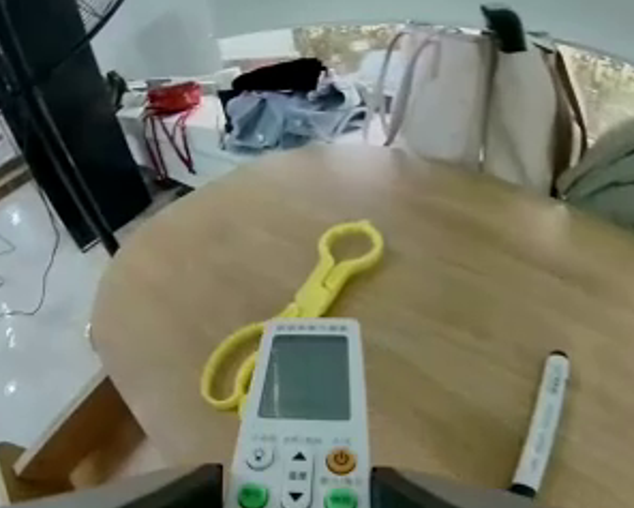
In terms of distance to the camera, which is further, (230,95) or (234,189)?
(230,95)

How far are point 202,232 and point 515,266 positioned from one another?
1.118ft

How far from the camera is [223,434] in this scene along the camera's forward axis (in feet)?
0.609

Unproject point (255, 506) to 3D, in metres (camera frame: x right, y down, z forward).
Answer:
(-0.018, 0.074, 0.076)

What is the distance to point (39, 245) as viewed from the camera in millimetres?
1312

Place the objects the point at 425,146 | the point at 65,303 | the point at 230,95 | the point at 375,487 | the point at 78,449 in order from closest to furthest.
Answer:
the point at 375,487
the point at 78,449
the point at 425,146
the point at 230,95
the point at 65,303

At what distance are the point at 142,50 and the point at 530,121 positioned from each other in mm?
1613

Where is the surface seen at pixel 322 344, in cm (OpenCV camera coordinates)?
(0.2, 3.4, 11.7)

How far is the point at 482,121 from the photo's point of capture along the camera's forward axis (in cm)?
42.6

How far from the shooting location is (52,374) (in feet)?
2.397

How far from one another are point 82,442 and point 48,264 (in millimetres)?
1305

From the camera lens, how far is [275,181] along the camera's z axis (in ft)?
1.499

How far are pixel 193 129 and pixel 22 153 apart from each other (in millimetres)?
660

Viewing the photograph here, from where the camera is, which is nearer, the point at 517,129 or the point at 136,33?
the point at 517,129

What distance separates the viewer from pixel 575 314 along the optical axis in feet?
0.774

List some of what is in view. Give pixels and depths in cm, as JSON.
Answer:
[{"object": "remote", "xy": [303, 410], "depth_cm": 9.9}]

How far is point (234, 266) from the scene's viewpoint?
31.9 cm

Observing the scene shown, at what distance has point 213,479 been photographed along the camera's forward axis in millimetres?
75
